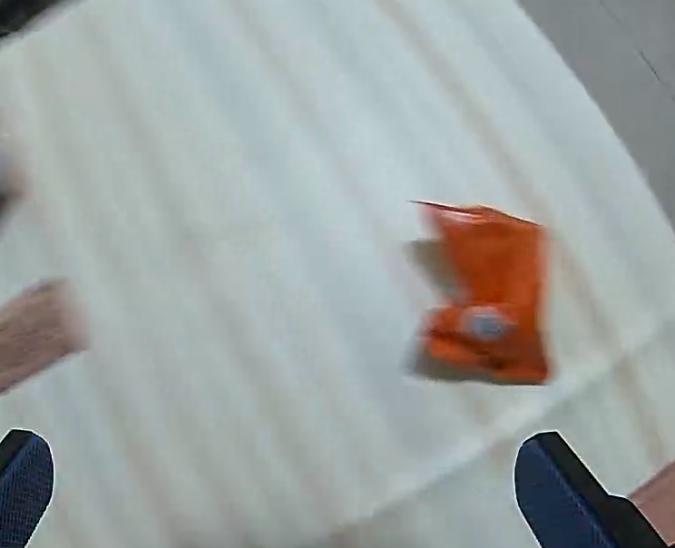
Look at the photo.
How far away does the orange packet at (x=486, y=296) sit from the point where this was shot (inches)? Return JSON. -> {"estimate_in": 9.9}
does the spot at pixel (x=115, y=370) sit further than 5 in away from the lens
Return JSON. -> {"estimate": true}
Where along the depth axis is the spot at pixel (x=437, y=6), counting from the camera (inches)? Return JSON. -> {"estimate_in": 12.2}
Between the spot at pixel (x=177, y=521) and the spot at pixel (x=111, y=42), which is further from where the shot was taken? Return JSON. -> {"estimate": "spot at pixel (x=111, y=42)"}
